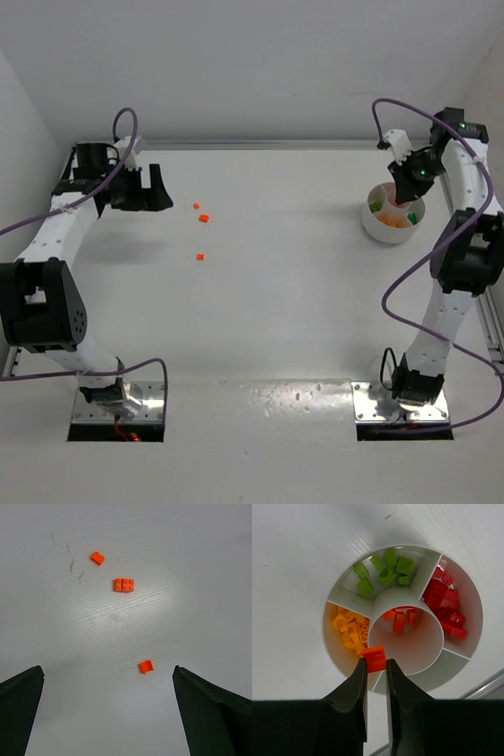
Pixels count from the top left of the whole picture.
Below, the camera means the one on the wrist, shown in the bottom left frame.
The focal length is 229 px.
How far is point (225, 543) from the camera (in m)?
0.366
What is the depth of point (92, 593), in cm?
30.3
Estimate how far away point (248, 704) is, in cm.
8.4
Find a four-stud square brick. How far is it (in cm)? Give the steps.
Position in the image: (124, 585)
Edges: (113, 585), (134, 585)
Size in pixels = 134 - 113 = 21 px
Physical size ≈ 2.8 cm
Depth = focal length · physical size / size in pixels = 229 · 2.8 / 21 = 30.5 cm
